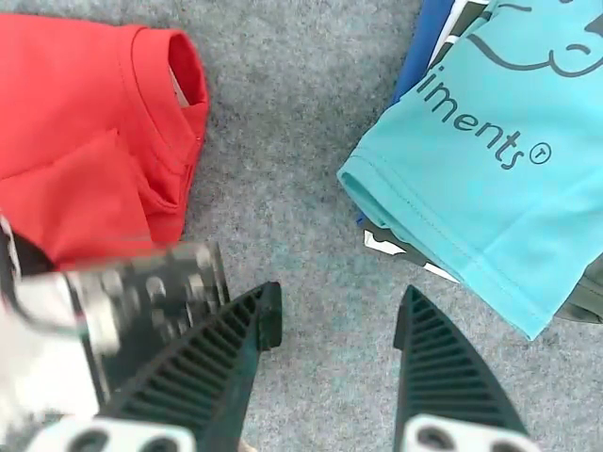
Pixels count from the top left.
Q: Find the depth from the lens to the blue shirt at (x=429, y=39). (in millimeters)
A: 244
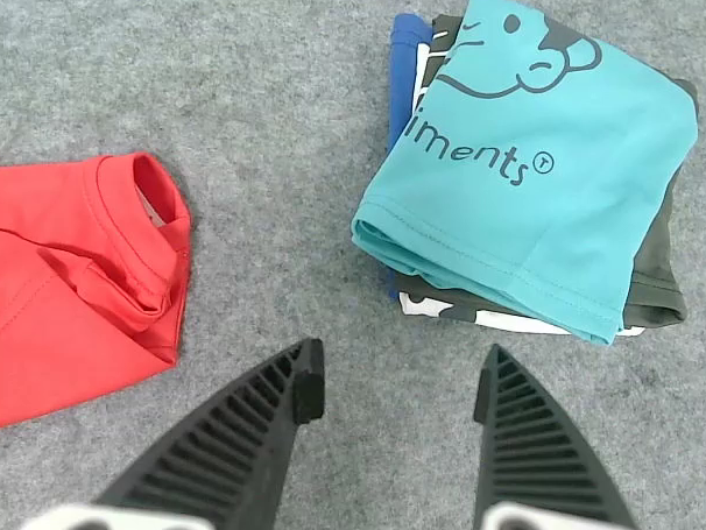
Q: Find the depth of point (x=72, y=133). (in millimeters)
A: 296
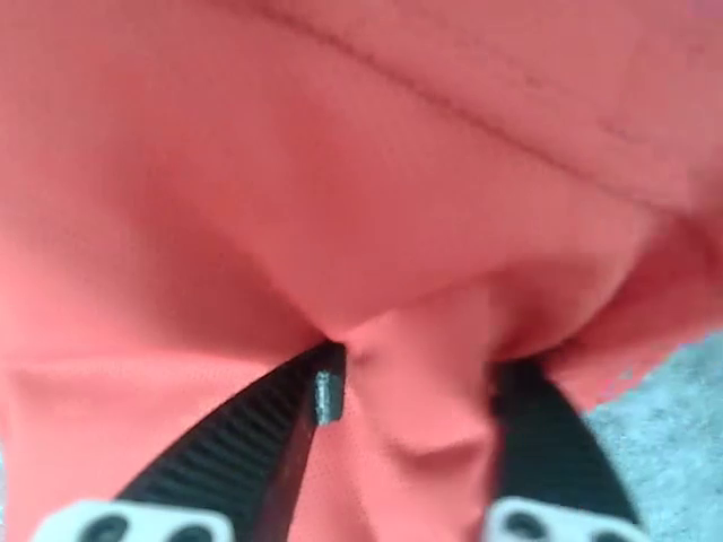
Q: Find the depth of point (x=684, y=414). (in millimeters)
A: 133
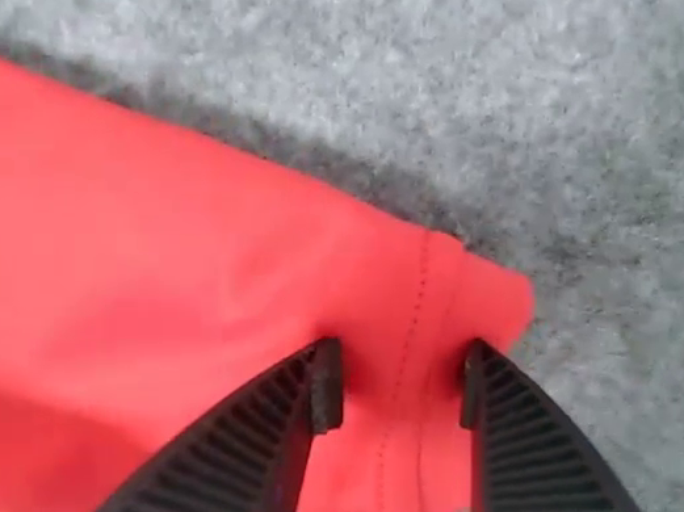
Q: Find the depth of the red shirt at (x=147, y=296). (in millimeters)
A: 141
